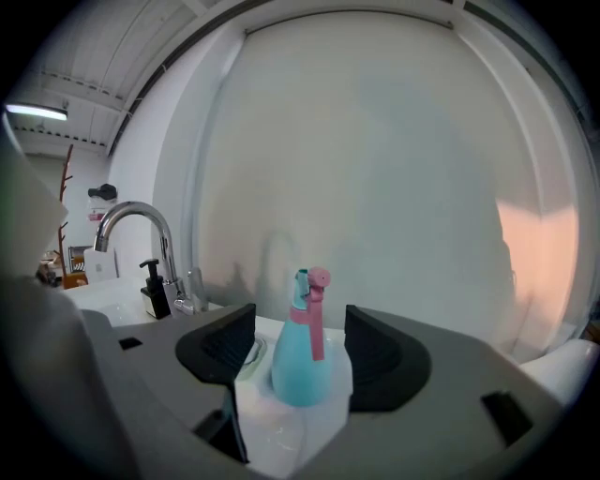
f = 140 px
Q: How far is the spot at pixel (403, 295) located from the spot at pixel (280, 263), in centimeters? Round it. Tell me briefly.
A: Straight-line distance, the spot at pixel (403, 295) to the spot at pixel (280, 263): 34 centimeters.
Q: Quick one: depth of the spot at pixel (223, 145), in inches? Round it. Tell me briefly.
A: Measured from the camera, the spot at pixel (223, 145) is 17 inches away.
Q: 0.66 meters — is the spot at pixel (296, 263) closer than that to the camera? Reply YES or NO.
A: YES
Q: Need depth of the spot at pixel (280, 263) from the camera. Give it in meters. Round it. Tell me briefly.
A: Measured from the camera, the spot at pixel (280, 263) is 0.38 meters away.
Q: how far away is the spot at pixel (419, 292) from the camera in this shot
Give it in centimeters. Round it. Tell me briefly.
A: The spot at pixel (419, 292) is at a depth of 29 centimeters.
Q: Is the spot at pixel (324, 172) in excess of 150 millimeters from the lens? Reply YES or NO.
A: YES
